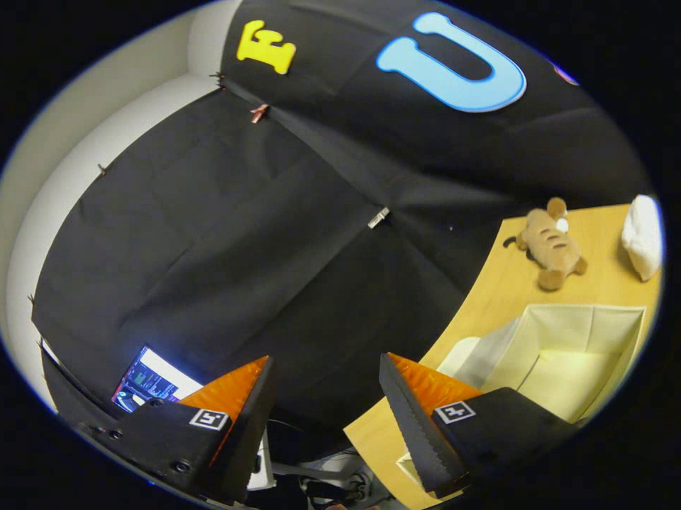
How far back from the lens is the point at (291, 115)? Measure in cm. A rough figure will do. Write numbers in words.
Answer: Eighty-one centimetres
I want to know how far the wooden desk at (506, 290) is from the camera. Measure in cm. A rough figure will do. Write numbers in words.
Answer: Forty-four centimetres
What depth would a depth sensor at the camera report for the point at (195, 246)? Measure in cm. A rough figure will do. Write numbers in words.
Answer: Seventy-one centimetres
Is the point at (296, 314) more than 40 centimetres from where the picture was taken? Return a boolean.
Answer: True
